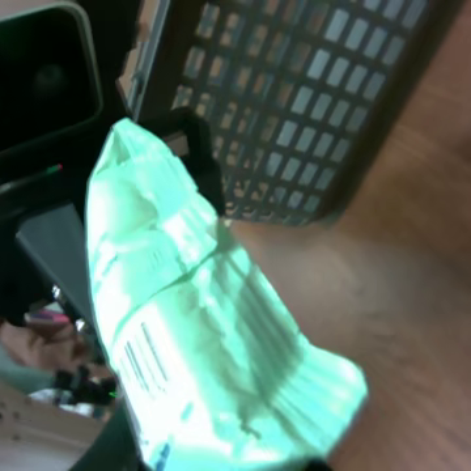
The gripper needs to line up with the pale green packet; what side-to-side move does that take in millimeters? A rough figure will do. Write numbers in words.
Right by five millimetres.
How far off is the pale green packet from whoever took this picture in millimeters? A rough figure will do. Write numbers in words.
Sixty-eight millimetres.
